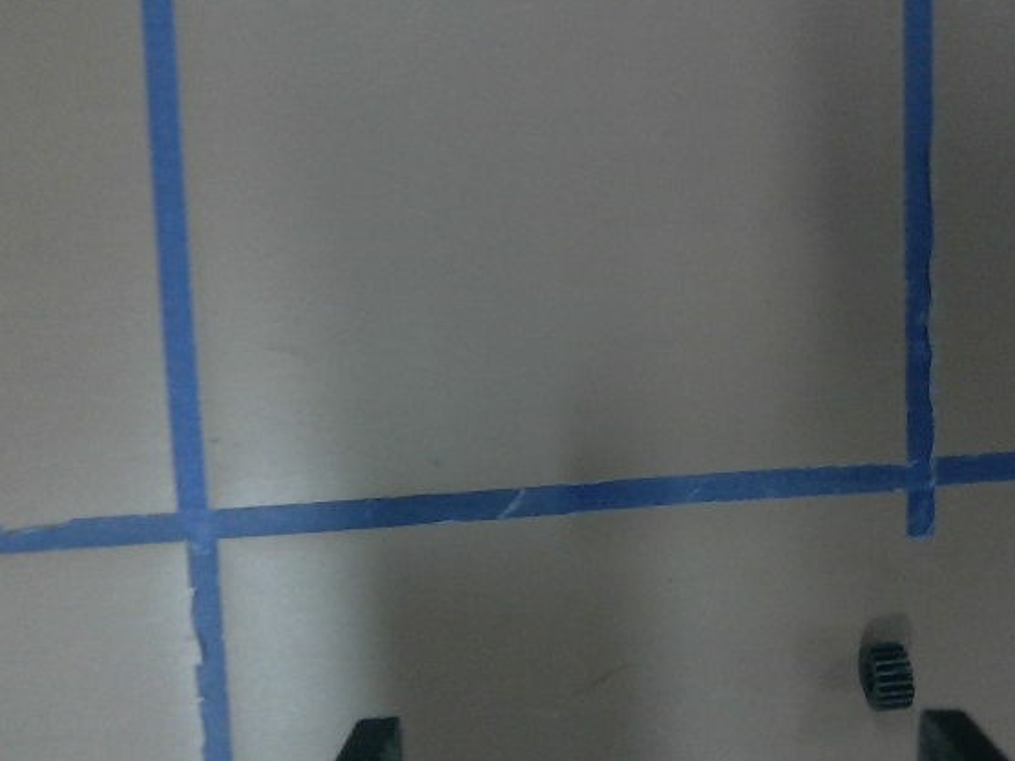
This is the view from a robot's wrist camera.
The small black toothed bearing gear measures 17 mm across.
